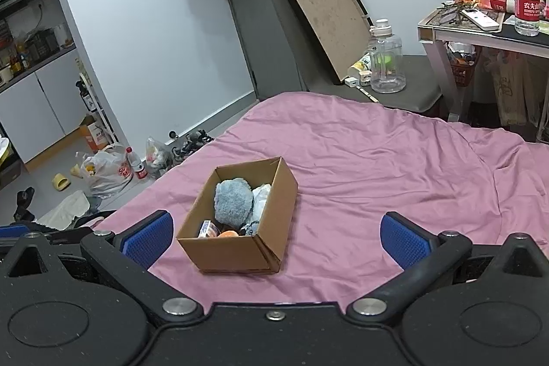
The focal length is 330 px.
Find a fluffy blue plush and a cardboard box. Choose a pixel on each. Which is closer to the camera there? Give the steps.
Fluffy blue plush: pixel (233, 198), depth ≈ 57.1 cm
Cardboard box: pixel (260, 253), depth ≈ 45.1 cm
Compare the depths: 45.1 < 57.1
Closer: cardboard box
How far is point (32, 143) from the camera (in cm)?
219.2
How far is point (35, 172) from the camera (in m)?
2.149
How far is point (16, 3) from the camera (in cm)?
203.9
